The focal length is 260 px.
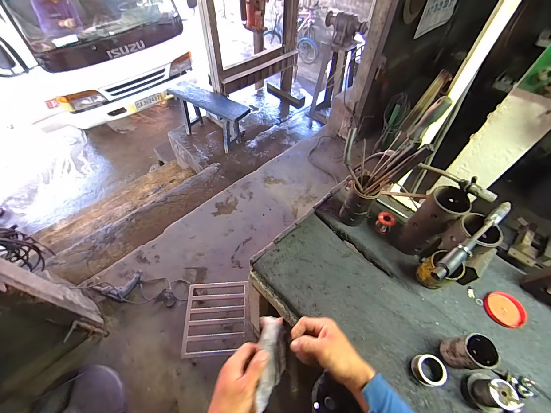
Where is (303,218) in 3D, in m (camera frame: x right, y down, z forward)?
(0.093, 0.041, 0.859)

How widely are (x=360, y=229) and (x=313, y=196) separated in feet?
4.098

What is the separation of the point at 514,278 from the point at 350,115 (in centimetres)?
197.5

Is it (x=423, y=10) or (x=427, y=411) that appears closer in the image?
(x=427, y=411)

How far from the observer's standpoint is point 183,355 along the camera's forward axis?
45.67 inches

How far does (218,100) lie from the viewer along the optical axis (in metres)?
2.583

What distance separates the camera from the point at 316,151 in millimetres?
2469

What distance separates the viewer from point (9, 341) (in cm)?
116.2

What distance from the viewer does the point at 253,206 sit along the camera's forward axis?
79.17 inches

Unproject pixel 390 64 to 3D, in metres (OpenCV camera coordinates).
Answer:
(0.970, -1.198, 2.151)

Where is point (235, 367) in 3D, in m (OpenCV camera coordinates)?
(-0.070, 0.285, 0.452)

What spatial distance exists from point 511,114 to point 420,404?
77.3 centimetres

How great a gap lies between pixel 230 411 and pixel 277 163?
2.030m

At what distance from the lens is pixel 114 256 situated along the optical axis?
2.030 m

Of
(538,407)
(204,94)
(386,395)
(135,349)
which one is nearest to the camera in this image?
(386,395)

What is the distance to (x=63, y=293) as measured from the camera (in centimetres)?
122.4

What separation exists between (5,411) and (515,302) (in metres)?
2.125

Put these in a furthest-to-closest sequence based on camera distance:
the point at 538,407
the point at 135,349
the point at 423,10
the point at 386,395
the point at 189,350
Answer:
the point at 423,10 → the point at 135,349 → the point at 189,350 → the point at 538,407 → the point at 386,395

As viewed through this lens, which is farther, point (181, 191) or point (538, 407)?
point (181, 191)

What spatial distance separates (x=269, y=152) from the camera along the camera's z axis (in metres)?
2.876

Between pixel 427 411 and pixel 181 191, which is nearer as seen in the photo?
pixel 427 411

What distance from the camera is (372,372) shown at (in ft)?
1.381

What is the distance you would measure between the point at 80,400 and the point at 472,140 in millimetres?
1966
